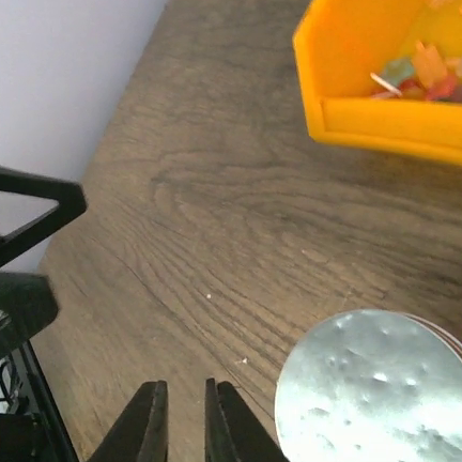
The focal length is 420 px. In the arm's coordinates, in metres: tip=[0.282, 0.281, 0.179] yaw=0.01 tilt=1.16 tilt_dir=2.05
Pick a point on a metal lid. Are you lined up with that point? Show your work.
Metal lid: at (388, 410)
Going straight down, the gripper lands at: (379, 440)
Error right in the picture ≈ 0.006 m
Error up in the picture ≈ 0.010 m
Picture right, in the arm's axes = (cos(yaw), sin(yaw)) = (cos(0.01), sin(0.01)) = (1.000, 0.010)
Picture up, in the arm's axes = (-sin(yaw), cos(yaw)) = (-0.010, 1.000)
Move = error right × picture right + error up × picture up = 0.006 × (1.000, 0.010) + 0.010 × (-0.010, 1.000) = (0.006, 0.010) m
Goal = tip + move = (0.282, 0.281) + (0.006, 0.010) = (0.288, 0.291) m
Distance to move = √(0.006² + 0.010²) = 0.012 m
Lined up (within 0.02 m)? 0.012 < 0.02, so yes
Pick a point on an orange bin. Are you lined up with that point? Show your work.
Orange bin: at (345, 41)
Going straight down, the gripper lands at: (379, 440)
Error right in the picture ≈ 0.027 m (measured in the arm's xy plane; from this camera angle, the point appears left of the landing spot)
Error up in the picture ≈ 0.226 m
Picture right, in the arm's axes = (cos(yaw), sin(yaw)) = (cos(0.01), sin(0.01)) = (1.000, 0.010)
Picture up, in the arm's axes = (-sin(yaw), cos(yaw)) = (-0.010, 1.000)
Move = error right × picture right + error up × picture up = 0.027 × (1.000, 0.010) + 0.226 × (-0.010, 1.000) = (0.025, 0.226) m
Goal = tip + move = (0.282, 0.281) + (0.025, 0.226) = (0.307, 0.507) m
Distance to move = √(0.025² + 0.226²) = 0.227 m
Lined up (within 0.02 m)? 0.227 ≥ 0.02, so no
